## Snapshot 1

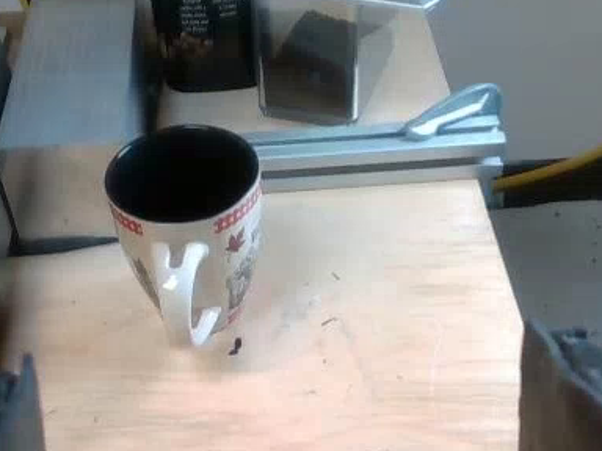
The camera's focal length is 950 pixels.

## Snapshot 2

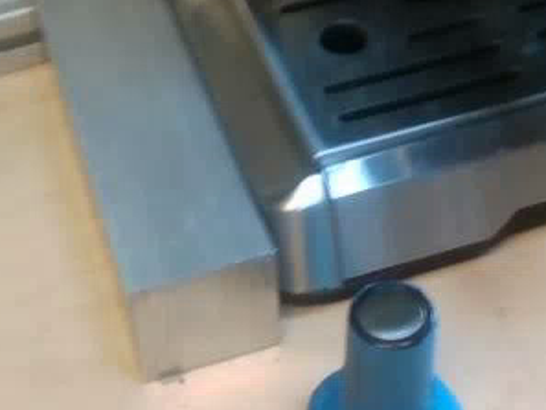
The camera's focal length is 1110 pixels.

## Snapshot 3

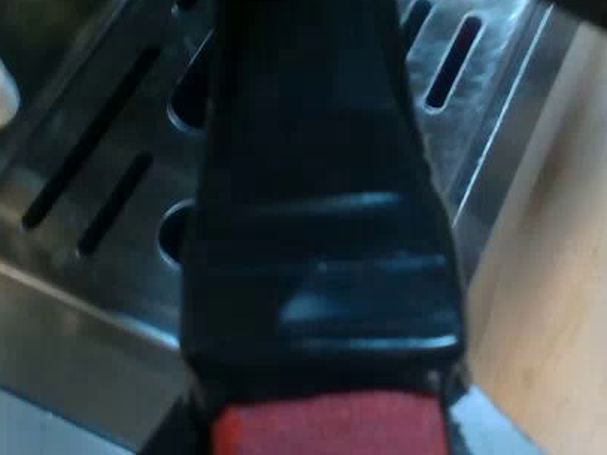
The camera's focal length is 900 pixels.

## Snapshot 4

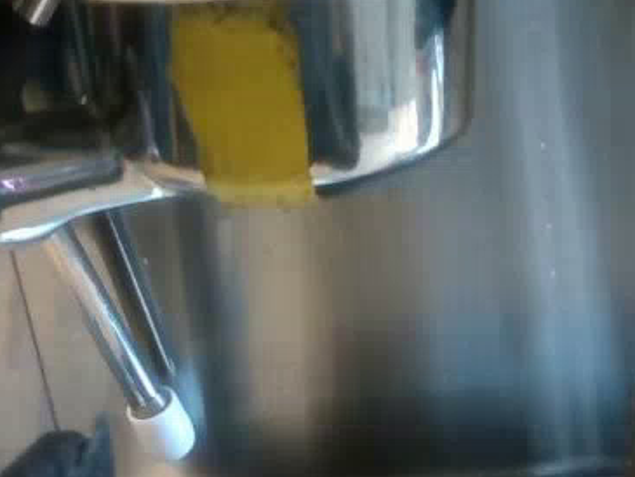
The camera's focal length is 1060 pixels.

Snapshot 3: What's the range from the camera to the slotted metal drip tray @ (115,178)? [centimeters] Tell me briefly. Around 22.9 cm.
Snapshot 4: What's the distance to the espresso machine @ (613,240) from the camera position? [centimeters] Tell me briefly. Maybe 23.5 cm.
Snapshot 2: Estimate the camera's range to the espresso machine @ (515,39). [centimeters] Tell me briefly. It's roughly 41.0 cm from the lens.
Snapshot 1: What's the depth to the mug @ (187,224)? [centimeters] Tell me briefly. About 46.9 cm from the camera.
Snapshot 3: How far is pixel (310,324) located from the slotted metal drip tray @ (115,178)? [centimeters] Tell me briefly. About 15.7 cm, straight-line.
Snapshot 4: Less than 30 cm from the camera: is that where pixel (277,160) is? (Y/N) Y
